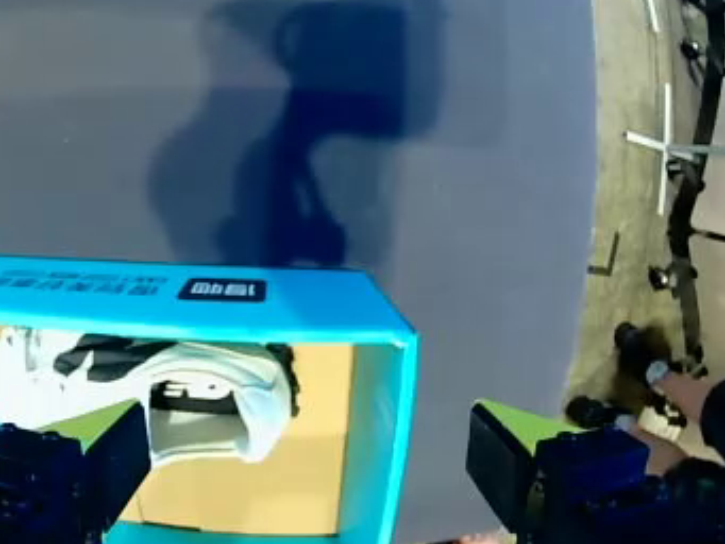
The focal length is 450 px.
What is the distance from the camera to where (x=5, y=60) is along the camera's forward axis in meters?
0.271

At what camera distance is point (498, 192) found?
38.4 cm

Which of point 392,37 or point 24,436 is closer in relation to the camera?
point 24,436

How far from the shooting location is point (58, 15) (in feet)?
0.898

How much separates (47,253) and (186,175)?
147 mm

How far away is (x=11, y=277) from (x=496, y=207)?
15.94 inches

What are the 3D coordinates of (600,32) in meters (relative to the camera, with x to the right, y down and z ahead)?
(0.818, -0.762, 1.188)

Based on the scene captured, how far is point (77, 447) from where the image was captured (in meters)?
0.069

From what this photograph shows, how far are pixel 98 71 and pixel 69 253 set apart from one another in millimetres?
158

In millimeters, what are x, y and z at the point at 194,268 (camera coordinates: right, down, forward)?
(-131, -1, 336)

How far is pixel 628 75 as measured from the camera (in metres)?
1.239

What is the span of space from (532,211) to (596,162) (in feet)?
0.306

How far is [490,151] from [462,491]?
0.362 m

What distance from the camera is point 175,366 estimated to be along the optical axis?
0.910ft

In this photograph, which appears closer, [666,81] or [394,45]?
[394,45]

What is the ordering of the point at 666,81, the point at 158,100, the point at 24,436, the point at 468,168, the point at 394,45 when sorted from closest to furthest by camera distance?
the point at 24,436
the point at 158,100
the point at 394,45
the point at 468,168
the point at 666,81

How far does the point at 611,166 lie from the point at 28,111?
4.963 feet

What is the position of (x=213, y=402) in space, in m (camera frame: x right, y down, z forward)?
(-0.112, 0.103, 0.324)

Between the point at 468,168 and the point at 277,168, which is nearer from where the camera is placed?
the point at 277,168

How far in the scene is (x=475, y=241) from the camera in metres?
0.389

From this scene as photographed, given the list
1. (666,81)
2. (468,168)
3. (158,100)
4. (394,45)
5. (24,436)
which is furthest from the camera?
(666,81)

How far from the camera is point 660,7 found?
1207 mm

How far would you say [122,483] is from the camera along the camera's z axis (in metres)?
0.083
